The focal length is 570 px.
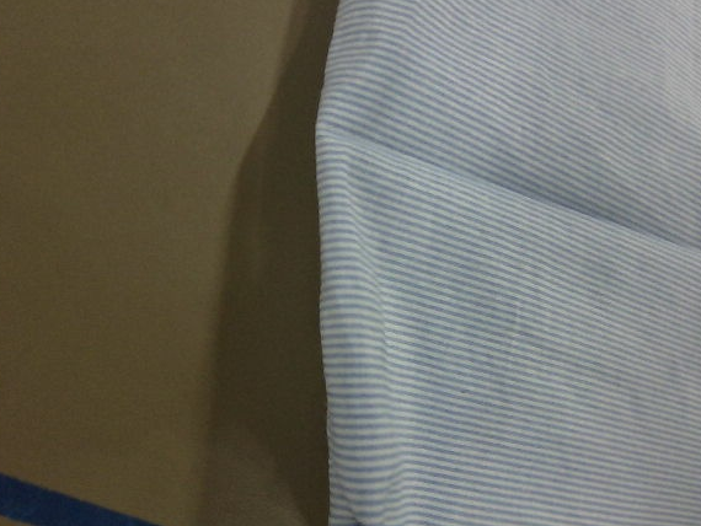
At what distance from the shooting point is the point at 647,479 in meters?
0.221

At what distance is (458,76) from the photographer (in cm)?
18.9

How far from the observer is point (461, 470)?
0.187m

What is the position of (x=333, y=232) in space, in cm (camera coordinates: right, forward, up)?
(-0.5, 16.1, 0.8)

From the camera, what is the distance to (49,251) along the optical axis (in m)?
0.152

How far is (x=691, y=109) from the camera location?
24.0cm

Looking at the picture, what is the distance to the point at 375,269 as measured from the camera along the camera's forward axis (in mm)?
176

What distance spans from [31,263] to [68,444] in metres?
0.049

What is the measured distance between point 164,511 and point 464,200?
0.132m

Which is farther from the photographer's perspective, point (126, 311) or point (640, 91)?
point (640, 91)

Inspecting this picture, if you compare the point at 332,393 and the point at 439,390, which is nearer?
the point at 332,393

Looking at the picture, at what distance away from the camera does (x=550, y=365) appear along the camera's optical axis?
20.6 cm

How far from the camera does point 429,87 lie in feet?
0.601

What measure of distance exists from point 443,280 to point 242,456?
83 millimetres

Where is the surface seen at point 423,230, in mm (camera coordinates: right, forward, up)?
(24, 185, 11)

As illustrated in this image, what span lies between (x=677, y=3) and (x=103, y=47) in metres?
0.232

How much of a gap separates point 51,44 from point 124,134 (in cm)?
3.1

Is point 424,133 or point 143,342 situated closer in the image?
point 143,342

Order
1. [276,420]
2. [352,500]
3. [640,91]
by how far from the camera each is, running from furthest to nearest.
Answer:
1. [640,91]
2. [276,420]
3. [352,500]

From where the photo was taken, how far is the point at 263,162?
17.7 centimetres

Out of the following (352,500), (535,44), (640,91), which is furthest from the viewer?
(640,91)

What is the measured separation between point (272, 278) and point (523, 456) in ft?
0.348

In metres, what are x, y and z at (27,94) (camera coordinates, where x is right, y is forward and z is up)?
(-0.087, 0.152, 0.046)
